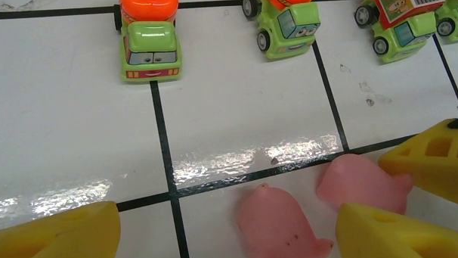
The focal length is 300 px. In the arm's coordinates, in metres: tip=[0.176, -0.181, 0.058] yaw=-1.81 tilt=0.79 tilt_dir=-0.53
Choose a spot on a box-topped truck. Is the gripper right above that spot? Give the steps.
Box-topped truck: pixel (400, 12)
Going straight down, the gripper lands at: (197, 210)
Offset right in the picture ≈ 0.110 m
Offset up in the picture ≈ 0.108 m
Picture right, in the arm's axes = (cos(yaw), sin(yaw)) = (cos(-1.81), sin(-1.81)) = (-0.237, -0.972)
Picture up, in the arm's axes = (-sin(yaw), cos(yaw)) = (0.972, -0.237)
Move = offset right × picture right + offset up × picture up = 0.110 × (-0.237, -0.972) + 0.108 × (0.972, -0.237) = (0.079, -0.133) m
New position = tip + move = (0.176, -0.181) + (0.079, -0.133) = (0.255, -0.314) m
Distance to move = √(0.079² + (-0.133)²) = 0.155 m
Lined up (within 0.02 m)? 0.155 ≥ 0.02, so no
